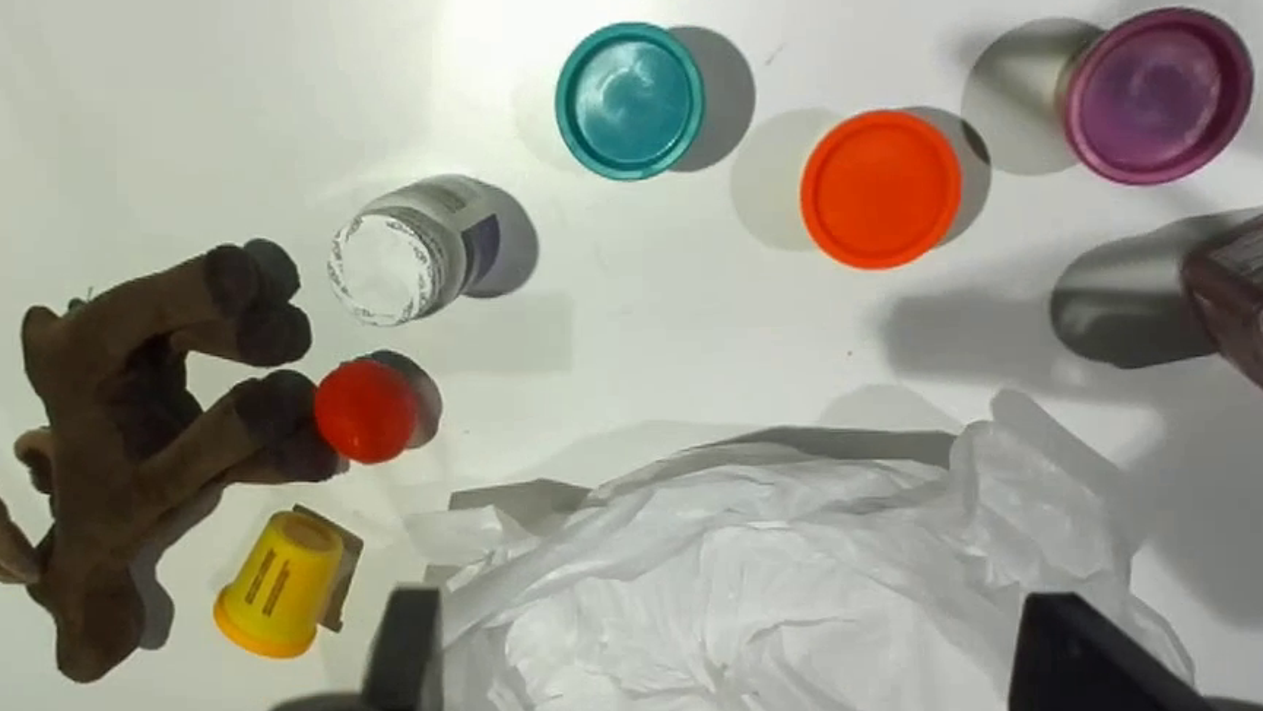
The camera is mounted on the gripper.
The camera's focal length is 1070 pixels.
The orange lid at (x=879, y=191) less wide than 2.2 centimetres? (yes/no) no
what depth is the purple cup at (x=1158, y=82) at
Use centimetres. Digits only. 33.7
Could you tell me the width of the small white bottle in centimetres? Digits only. 4.3
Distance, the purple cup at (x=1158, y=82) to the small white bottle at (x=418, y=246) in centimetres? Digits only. 24.1
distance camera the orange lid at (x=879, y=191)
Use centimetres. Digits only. 35.6
